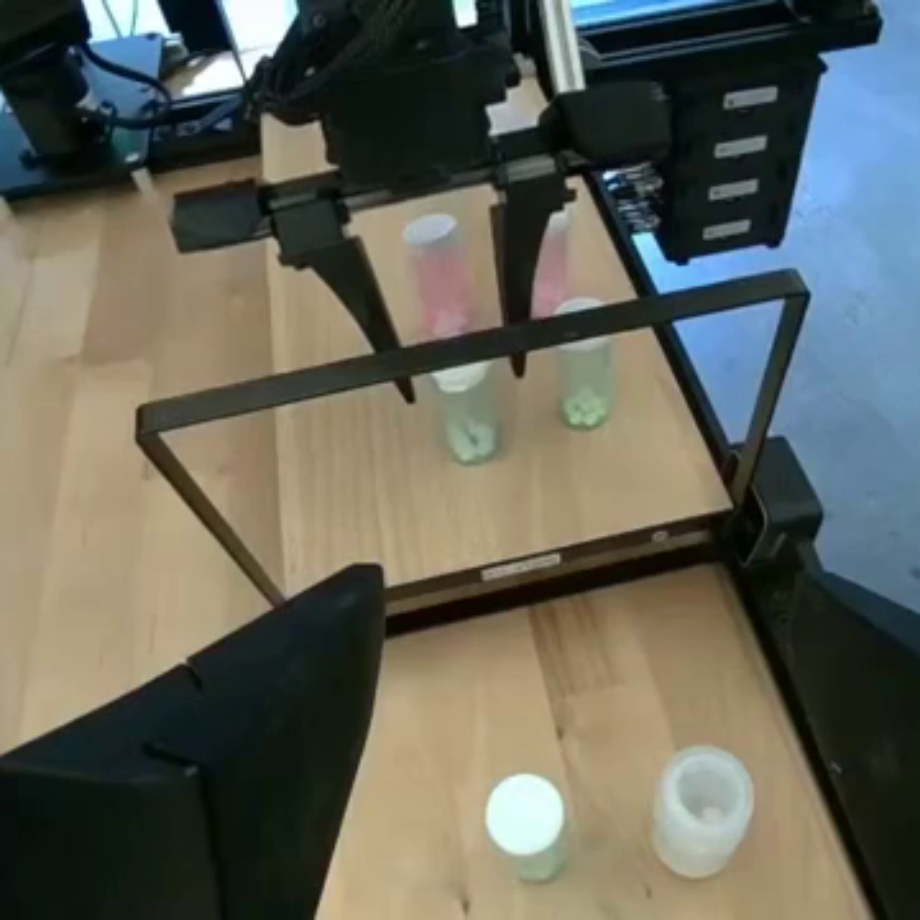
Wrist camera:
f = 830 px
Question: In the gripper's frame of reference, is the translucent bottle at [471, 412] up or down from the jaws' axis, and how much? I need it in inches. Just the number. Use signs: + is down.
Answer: +2.2

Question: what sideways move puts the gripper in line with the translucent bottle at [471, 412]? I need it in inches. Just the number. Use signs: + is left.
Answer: +1.3

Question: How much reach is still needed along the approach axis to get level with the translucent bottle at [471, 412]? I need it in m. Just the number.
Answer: 0.288

